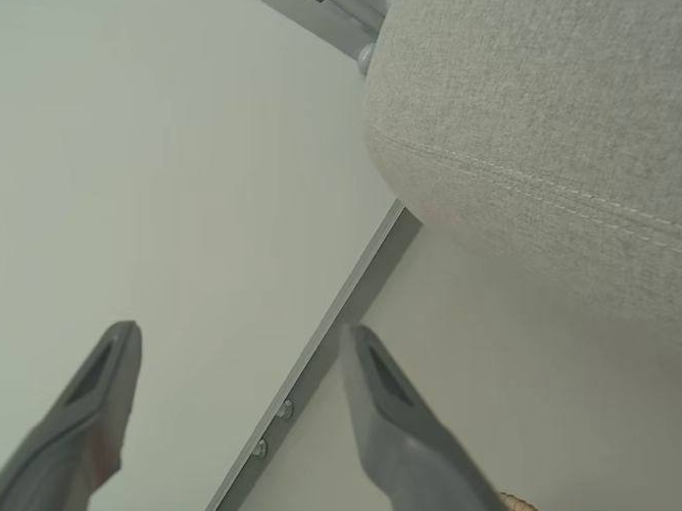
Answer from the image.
The surface at (51, 482) sits 62 mm from the camera.
The surface at (615, 298) sits 251 mm from the camera.
The surface at (274, 114) sits 708 mm from the camera.
The surface at (407, 326) sits 824 mm from the camera.
The surface at (83, 309) sits 690 mm from the camera.
The surface at (395, 175) sits 417 mm from the camera.
